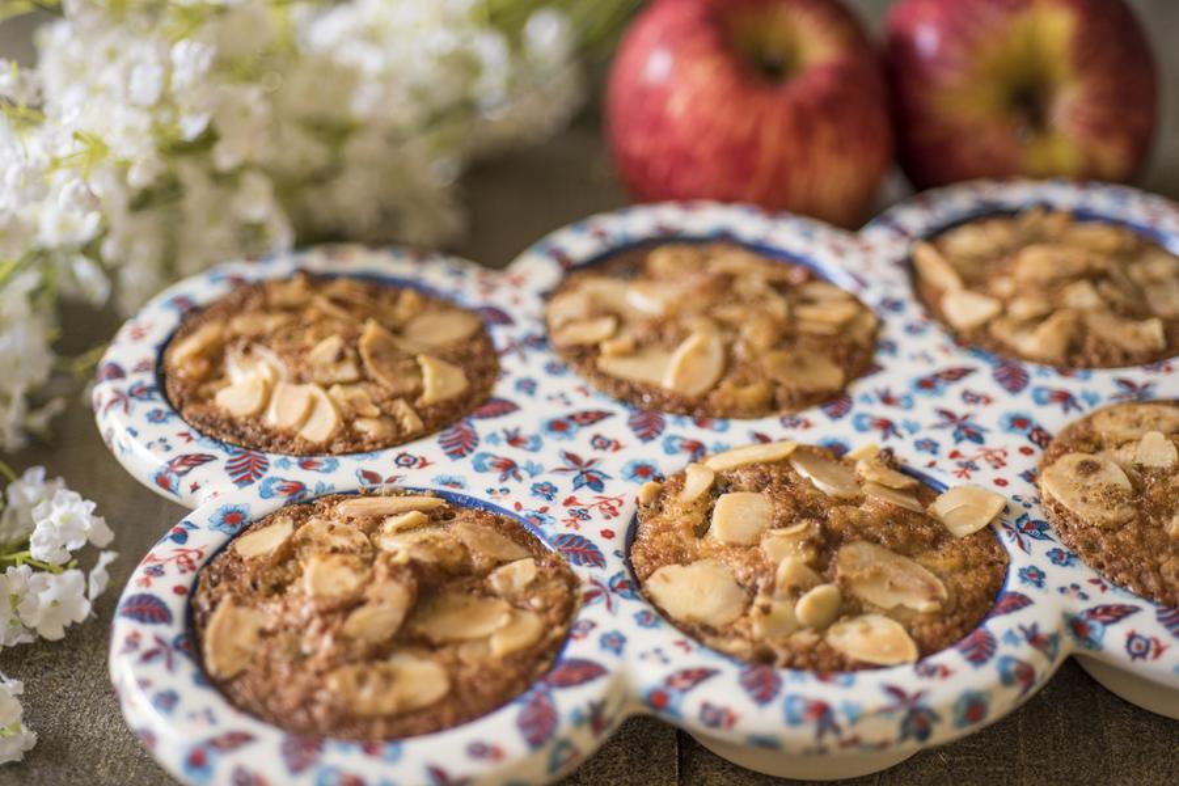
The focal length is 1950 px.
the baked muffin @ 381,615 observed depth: 36.8 cm
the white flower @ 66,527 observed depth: 40.8 cm
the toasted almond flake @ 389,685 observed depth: 35.8 cm
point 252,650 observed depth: 36.7 cm
